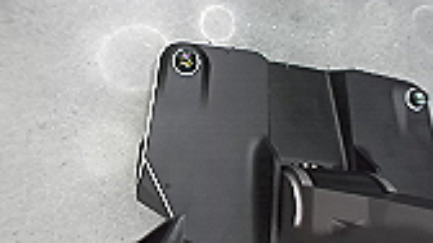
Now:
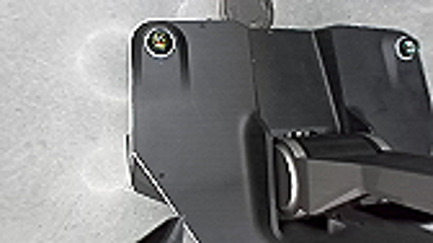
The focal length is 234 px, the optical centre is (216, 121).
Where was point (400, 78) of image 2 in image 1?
[409, 127]
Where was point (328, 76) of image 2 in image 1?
[339, 115]
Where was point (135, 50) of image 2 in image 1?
[163, 66]
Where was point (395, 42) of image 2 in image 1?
[406, 92]
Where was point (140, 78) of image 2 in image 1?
[162, 91]
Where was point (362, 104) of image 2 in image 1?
[370, 146]
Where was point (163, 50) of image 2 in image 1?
[188, 69]
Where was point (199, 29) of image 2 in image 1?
[223, 55]
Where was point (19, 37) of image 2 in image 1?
[56, 42]
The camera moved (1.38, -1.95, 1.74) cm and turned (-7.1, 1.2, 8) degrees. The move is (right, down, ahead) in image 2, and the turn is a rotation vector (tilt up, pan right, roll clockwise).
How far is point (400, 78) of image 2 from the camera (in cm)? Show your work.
In image 1: (409, 127)
Lens distortion: small
Corrected for the turn = (409, 127) rotated by (7.1, -1.2, -8) degrees = (400, 72)
Parallax in y = 72 − 78 = -6 px, too small to triangulate
Depth by eye ≈ 52.4 cm
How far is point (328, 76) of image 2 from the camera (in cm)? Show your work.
In image 1: (339, 115)
Lens distortion: small
Corrected for the turn = (339, 115) rotated by (7.1, -1.2, -8) degrees = (331, 69)
Parallax in y = 69 − 76 = -7 px, too small to triangulate
Depth by eye ≈ 51.9 cm
